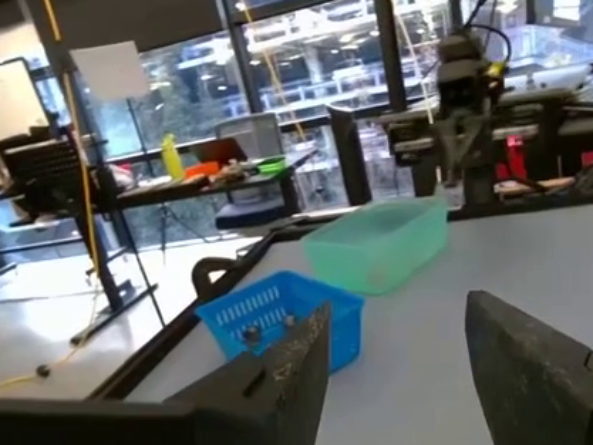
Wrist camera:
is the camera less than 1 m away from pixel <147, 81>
No.
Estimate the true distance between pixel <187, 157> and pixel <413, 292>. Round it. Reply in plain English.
The Euclidean distance from pixel <187, 157> to pixel <413, 292> measures 2.9 m.
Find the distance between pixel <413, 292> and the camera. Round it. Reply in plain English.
Looking through the camera, pixel <413, 292> is about 0.5 m away.
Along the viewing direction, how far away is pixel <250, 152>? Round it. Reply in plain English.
Pixel <250, 152> appears at a camera distance of 2.9 m.
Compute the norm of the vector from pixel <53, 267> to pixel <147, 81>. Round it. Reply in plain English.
Pixel <53, 267> and pixel <147, 81> sit about 1.9 m from each other.
